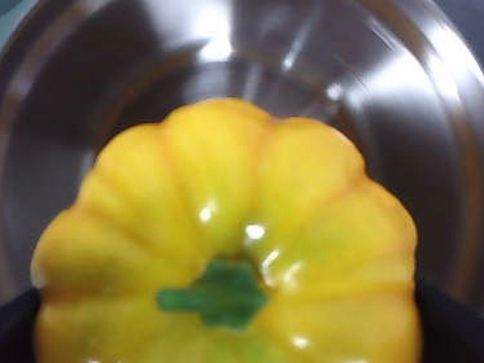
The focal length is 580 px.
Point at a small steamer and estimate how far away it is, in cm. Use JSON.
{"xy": [230, 88], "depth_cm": 20.3}
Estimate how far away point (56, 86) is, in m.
0.184
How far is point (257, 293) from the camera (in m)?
0.098
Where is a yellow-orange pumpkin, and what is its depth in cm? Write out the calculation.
Position in the image: (229, 284)
Edges: (43, 296), (412, 281)
Span in pixels = sqrt((412 - 43)^2 + (296 - 281)^2) = 369 px
True span: about 6.7 cm
Distance = focal length * true span / span in pixels = 580 * 6.7 / 369 = 10.5 cm
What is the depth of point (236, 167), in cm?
10.7
